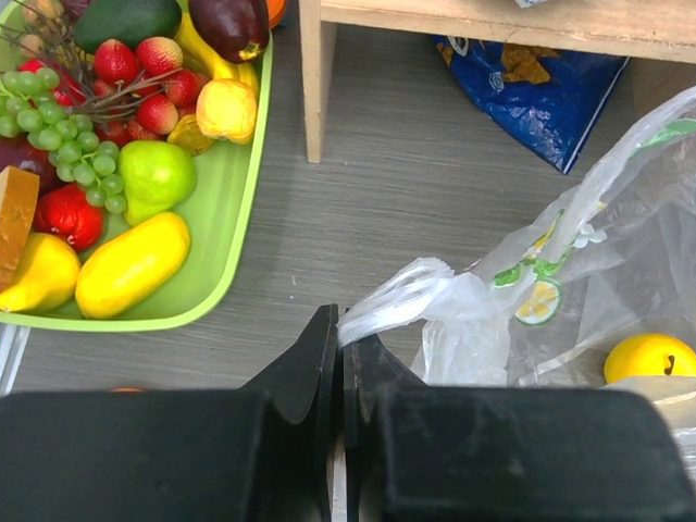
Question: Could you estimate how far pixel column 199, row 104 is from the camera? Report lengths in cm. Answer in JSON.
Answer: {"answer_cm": 43.2}

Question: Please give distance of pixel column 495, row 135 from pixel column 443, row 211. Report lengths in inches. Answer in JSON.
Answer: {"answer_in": 4.7}

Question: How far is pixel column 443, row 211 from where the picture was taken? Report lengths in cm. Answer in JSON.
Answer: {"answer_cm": 51.0}

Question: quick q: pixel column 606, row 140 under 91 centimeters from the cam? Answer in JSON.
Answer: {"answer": true}

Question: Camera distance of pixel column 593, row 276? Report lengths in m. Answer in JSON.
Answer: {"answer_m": 0.458}

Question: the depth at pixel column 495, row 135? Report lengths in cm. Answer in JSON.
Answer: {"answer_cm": 54.5}

